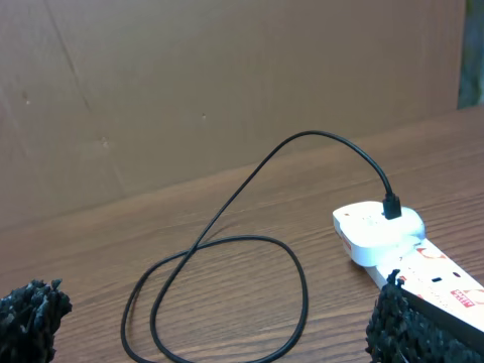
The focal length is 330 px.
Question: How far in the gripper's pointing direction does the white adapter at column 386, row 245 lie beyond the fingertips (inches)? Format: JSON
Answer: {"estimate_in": 6.5}

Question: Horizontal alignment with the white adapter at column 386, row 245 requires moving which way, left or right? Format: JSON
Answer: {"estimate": "right"}

